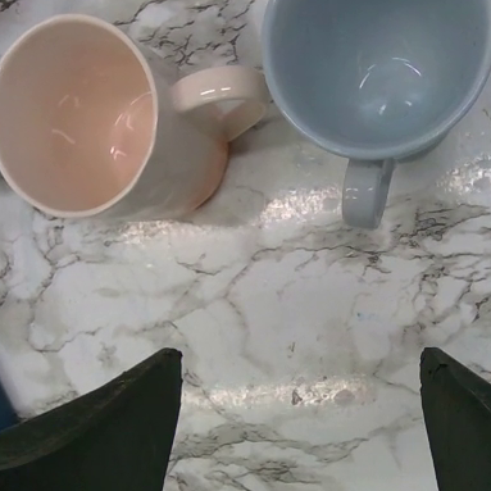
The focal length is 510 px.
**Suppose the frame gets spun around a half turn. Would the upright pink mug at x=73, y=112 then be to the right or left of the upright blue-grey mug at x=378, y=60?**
Right

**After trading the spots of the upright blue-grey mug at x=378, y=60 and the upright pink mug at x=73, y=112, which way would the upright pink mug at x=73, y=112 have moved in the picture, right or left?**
Right

